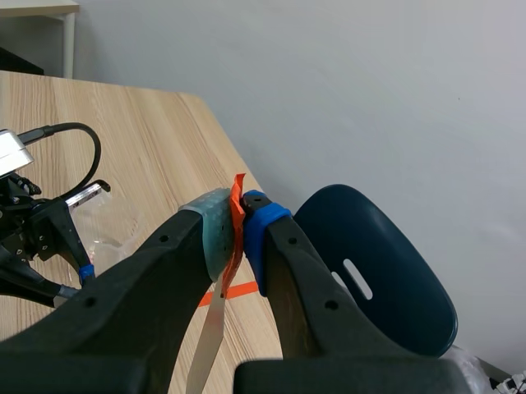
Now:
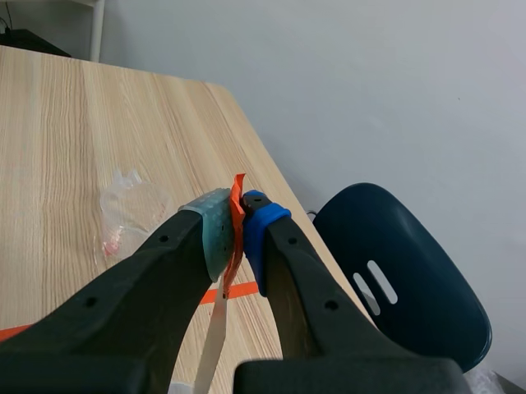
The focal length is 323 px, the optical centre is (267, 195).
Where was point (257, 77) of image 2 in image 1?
[231, 84]
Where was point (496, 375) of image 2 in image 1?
[479, 360]
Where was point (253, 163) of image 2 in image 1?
[228, 172]
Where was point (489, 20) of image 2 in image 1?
[447, 23]
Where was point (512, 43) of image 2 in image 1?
[470, 44]
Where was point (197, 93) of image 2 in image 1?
[171, 104]
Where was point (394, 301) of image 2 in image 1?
[370, 297]
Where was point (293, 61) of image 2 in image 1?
[265, 67]
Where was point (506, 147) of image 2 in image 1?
[473, 142]
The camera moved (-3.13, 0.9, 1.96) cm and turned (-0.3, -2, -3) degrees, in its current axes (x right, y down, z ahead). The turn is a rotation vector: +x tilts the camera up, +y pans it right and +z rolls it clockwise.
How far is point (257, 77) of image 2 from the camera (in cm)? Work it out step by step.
Match in image 1: (231, 84)
Lens distortion: small
With the camera's turn undone = (231, 84) rotated by (0.3, 2, 3) degrees = (248, 81)
Parallax in x = 248 - 257 = -9 px, too small to triangulate
Depth by eye ≈ 112.1 cm
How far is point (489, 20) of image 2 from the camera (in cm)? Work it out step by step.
Match in image 1: (447, 23)
Lens distortion: small
With the camera's turn undone = (447, 23) rotated by (0.3, 2, 3) degrees = (472, 27)
Parallax in x = 472 - 489 = -17 px
Pixels from centre = 472 - 267 = 205 px
Depth = (focal length * move right - pixels from centre * move ahead) / parallax = (323 * (-3.13) - 205 * 1.96) / (-17) = (-1010.99 - 401.8) / (-17) = -1412.79 / (-17) = 83.1 cm
